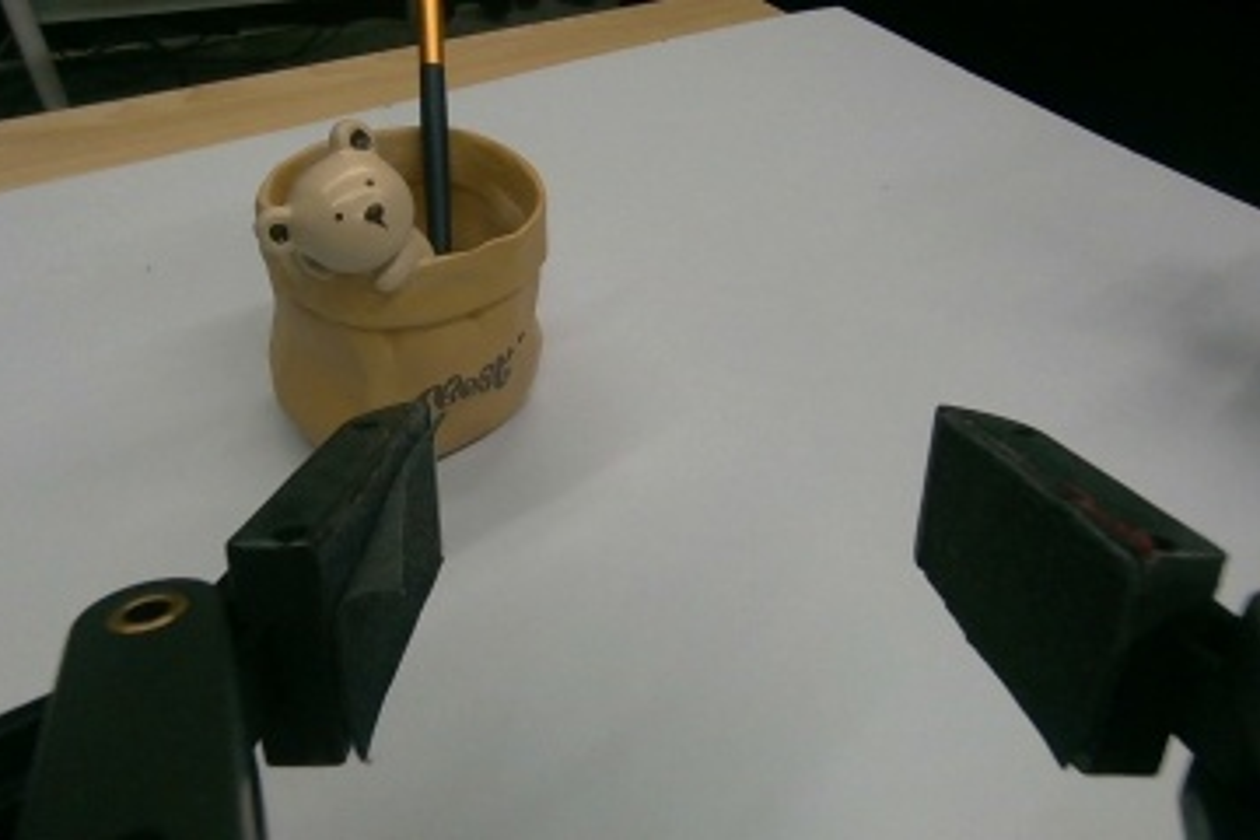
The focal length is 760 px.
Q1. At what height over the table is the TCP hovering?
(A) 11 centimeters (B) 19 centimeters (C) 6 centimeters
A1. A

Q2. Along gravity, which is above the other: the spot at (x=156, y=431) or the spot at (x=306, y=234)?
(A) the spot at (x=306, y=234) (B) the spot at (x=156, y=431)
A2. A

